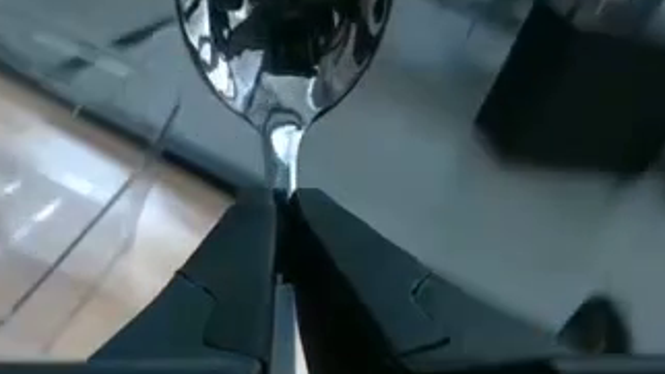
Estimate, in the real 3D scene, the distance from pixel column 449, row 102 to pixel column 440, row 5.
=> Straight line: 87.4 centimeters.
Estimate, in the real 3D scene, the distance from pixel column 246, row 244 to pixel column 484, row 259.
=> Straight line: 202.8 centimeters.
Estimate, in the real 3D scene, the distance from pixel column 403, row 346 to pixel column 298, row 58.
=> Straight line: 5.8 centimeters.
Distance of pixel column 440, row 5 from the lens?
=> Approximately 343.7 centimeters.
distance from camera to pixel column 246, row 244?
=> It's 8.4 centimeters away.
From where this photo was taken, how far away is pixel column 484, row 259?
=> I'd estimate 205.5 centimeters.
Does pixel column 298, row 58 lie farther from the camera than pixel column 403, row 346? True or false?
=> true
